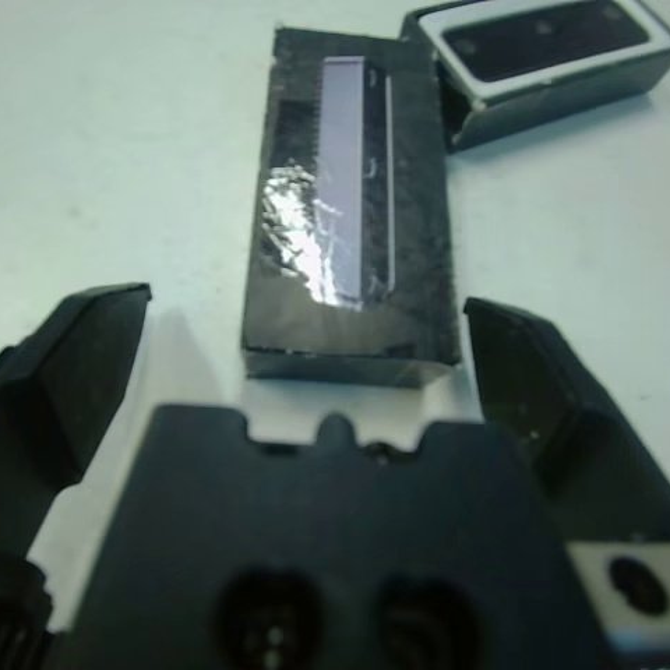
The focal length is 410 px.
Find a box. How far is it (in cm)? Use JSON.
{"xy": [351, 299], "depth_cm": 11.6}
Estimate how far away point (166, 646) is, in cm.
3.6
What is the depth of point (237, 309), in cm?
14.2
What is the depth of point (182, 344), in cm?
13.7
